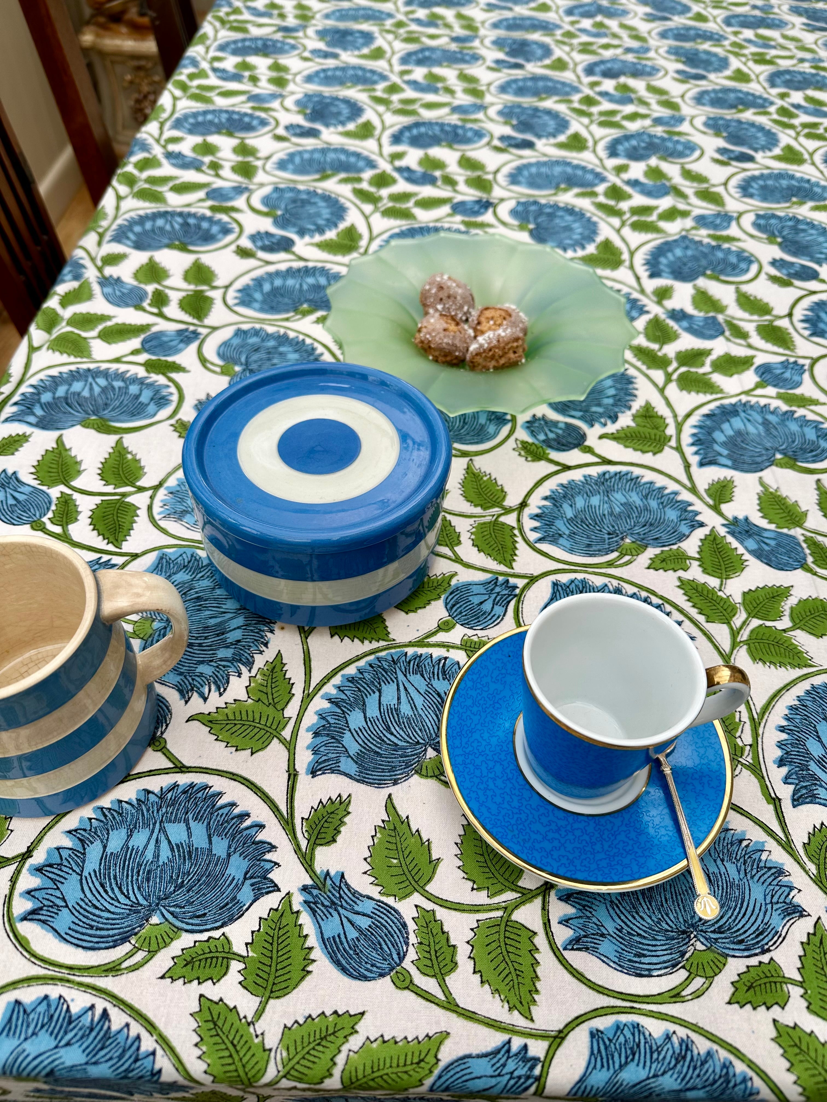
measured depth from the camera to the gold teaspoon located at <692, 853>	36 cm
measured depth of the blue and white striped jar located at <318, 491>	43 cm
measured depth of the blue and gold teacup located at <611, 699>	40 cm
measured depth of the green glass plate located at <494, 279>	62 cm
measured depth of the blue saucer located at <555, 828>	37 cm
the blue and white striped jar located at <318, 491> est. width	12 cm
